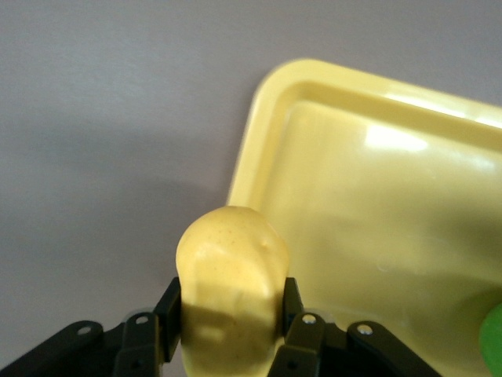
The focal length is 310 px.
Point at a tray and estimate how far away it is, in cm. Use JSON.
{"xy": [372, 170], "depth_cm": 23.9}
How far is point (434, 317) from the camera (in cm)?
25.3
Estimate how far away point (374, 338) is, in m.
0.102
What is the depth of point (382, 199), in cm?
24.2
